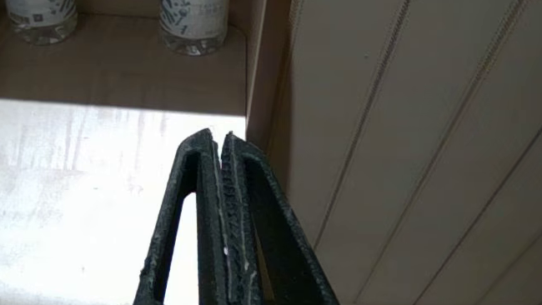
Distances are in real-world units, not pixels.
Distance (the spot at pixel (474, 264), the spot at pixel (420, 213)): 18.3 cm.
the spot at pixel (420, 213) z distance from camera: 85.7 cm.
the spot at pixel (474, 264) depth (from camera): 96.5 cm.
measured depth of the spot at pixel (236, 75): 51.7 cm.
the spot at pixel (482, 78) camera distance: 66.4 cm.
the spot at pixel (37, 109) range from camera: 46.2 cm.
